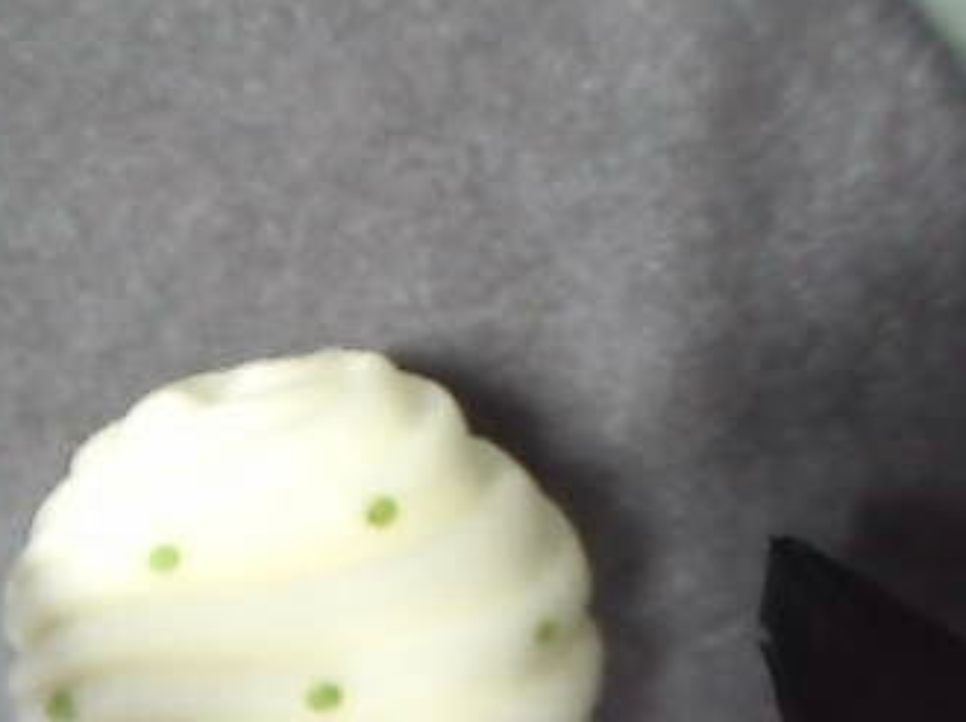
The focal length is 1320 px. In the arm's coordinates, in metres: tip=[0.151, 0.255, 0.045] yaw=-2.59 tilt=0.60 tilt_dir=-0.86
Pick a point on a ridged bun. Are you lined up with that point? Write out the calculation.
Ridged bun: at (306, 673)
Going straight down, the gripper lands at: (371, 589)
Offset right in the picture ~ -0.005 m
Offset up in the picture ~ -0.006 m
Picture right, in the arm's axes = (cos(yaw), sin(yaw)) = (cos(-2.59), sin(-2.59)) = (-0.852, -0.524)
Picture up, in the arm's axes = (-sin(yaw), cos(yaw)) = (0.524, -0.852)
Move = offset right * picture right + offset up * picture up = -0.005 * (-0.852, -0.524) + (-0.006) * (0.524, -0.852) = (0.001, 0.008) m
Target = tip + move = (0.151, 0.255) + (0.001, 0.008) = (0.152, 0.263) m
Length of the move = sqrt(0.001**2 + 0.008**2) = 0.008 m
Lined up (within 0.02 m)? 0.008 < 0.02, so yes
